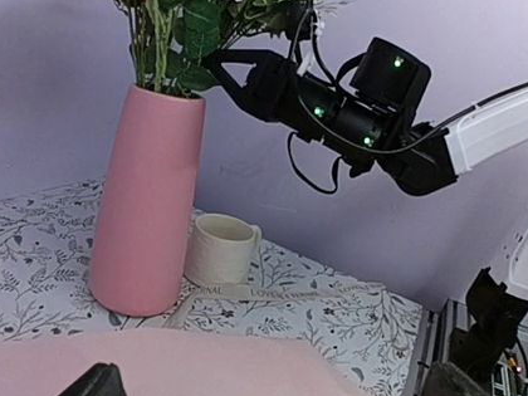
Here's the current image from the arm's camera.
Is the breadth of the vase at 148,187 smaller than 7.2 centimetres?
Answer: no
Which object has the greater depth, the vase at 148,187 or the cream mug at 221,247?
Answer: the cream mug
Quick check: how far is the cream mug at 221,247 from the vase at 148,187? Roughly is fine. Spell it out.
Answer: seventeen centimetres
